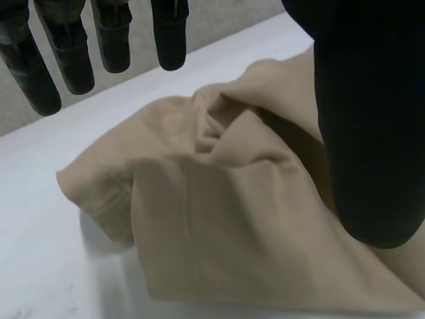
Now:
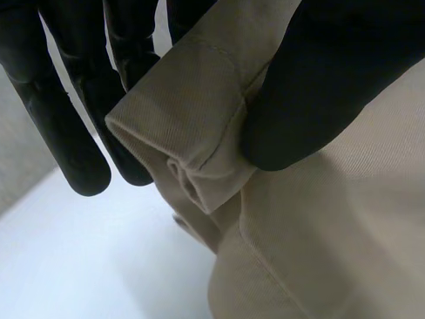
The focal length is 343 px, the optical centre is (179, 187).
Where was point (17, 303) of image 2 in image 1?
out of view
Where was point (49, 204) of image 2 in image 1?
[51, 127]
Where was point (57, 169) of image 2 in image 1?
[69, 106]
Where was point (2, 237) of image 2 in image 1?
[7, 144]
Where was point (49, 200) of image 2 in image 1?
[52, 125]
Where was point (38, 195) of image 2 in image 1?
[47, 121]
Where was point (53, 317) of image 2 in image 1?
[16, 194]
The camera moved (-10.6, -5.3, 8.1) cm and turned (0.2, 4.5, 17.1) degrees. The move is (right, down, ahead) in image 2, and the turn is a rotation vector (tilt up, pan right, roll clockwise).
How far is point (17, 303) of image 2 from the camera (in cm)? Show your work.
Same point in image 1: out of view, so can't triangulate
Estimated depth ≈ 39.6 cm
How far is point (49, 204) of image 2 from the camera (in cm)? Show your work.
Same point in image 1: (51, 127)
Lens distortion: small
Without the rotation = (51, 127) rotated by (-0.2, -4.5, -17.1) degrees = (7, 172)
Shift in x = 7 - 49 = -42 px
Pixels from centre = 7 - 179 = -172 px
Depth = (focal length * move right - pixels from centre * move ahead) / shift = (343 * (-10.6) - (-172) * 8.1) / (-42) = (-3635.8 - (-1393.2)) / (-42) = -2242.6 / (-42) = 53.4 cm
